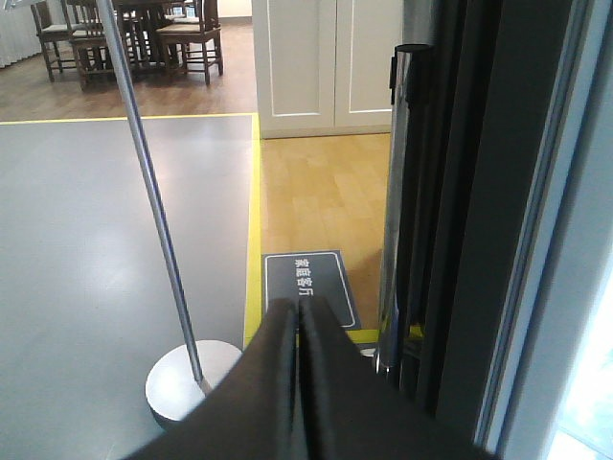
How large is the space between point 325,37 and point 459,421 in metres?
2.587

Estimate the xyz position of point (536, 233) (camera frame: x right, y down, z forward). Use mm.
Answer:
(181, 16, 357)

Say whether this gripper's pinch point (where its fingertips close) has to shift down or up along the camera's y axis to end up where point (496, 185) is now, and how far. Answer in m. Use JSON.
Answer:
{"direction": "up", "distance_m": 0.050}

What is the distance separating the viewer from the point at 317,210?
6.973 feet

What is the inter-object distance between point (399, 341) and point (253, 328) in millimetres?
533

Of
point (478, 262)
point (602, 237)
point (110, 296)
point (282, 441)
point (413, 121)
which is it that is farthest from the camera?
point (110, 296)

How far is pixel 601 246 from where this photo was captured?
1.050ft

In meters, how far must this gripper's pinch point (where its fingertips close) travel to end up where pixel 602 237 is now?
0.281

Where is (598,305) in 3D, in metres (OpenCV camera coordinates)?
(0.224, 0.069, 0.353)

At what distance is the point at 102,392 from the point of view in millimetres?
1220

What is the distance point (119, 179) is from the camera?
2.452m

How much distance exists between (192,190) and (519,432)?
204.3 centimetres

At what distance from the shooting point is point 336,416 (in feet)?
0.224

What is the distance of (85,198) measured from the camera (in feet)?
7.471

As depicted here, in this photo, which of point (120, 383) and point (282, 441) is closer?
point (282, 441)

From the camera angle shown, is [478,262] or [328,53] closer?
[478,262]

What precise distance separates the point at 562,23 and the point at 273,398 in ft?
1.032

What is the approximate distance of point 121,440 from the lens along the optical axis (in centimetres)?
108.8

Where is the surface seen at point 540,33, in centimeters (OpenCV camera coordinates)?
(15.9, -11.5, 30.9)

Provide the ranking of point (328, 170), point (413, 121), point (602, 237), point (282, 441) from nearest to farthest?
1. point (282, 441)
2. point (602, 237)
3. point (413, 121)
4. point (328, 170)

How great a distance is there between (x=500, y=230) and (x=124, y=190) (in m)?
2.204

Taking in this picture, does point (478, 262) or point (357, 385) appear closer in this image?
point (357, 385)

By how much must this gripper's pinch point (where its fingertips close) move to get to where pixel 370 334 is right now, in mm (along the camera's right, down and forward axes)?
(226, 337, 1297)

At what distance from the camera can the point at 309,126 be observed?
2.996 meters

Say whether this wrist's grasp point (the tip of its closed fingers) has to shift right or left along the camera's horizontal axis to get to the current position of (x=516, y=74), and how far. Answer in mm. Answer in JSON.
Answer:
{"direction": "right", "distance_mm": 153}

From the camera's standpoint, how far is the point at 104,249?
6.086 feet

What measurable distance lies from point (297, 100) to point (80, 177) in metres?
1.309
